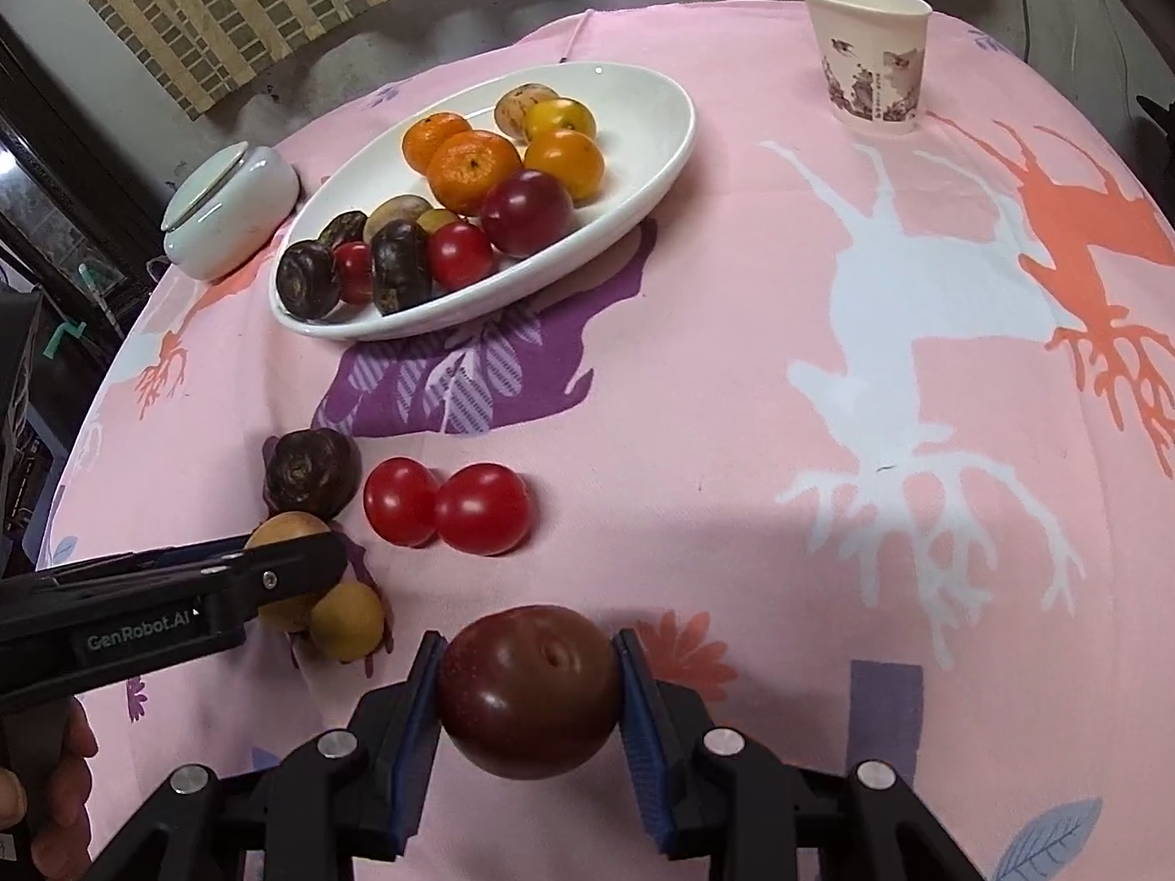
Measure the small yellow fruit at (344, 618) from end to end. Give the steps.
True size ≈ 2.5 cm
Opposite edges: (325, 595), (373, 651)
Size in pixels = √((373 − 325)² + (651 − 595)²) = 74 px
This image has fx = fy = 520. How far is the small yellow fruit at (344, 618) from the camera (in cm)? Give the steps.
Depth = focal length × true size ÷ size in pixels = 520 × 2.5 ÷ 74 = 17.6 cm
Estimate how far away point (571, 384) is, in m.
0.189
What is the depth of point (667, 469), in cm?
16.4
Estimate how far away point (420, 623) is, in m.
0.175
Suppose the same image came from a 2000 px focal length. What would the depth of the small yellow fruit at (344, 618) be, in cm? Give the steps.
Depth = focal length × true size ÷ size in pixels = 2000 × 2.5 ÷ 74 = 67.6 cm
